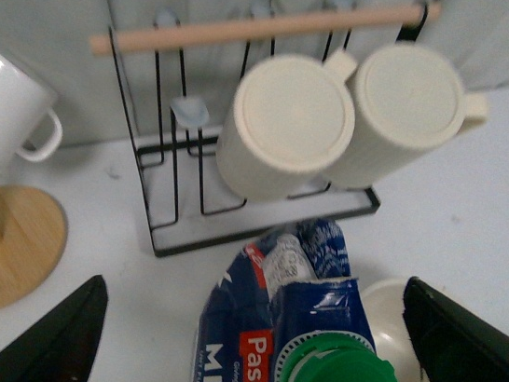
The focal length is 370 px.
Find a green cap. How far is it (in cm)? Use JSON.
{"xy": [333, 379], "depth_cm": 8.6}
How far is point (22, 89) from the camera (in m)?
0.232
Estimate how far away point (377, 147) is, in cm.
23.7
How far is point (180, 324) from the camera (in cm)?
29.9
